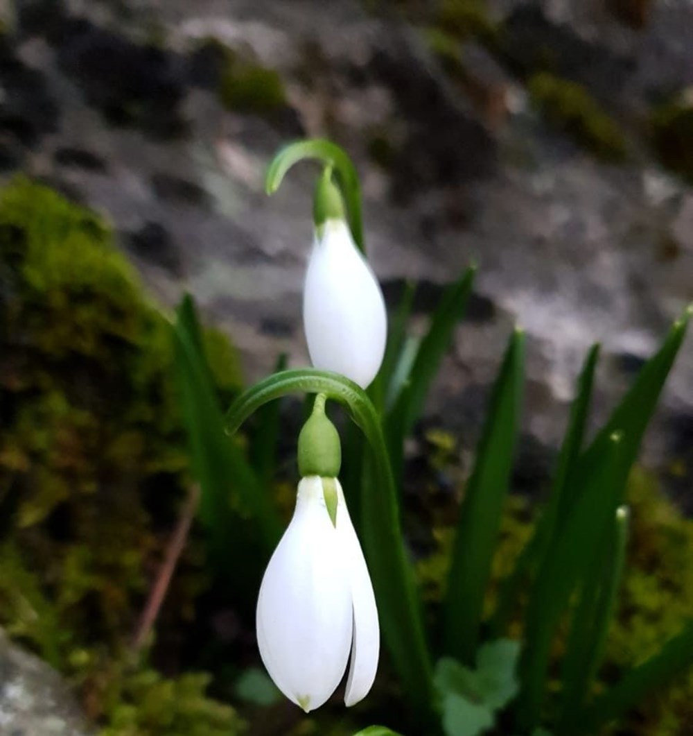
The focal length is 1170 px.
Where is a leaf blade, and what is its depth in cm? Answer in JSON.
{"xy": [483, 506], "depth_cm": 15.2}
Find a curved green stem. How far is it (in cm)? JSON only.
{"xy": [373, 527], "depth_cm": 13.2}
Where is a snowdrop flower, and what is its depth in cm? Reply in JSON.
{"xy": [317, 586], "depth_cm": 10.9}
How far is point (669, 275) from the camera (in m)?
0.216
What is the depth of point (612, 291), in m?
0.214
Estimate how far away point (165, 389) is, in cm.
17.7
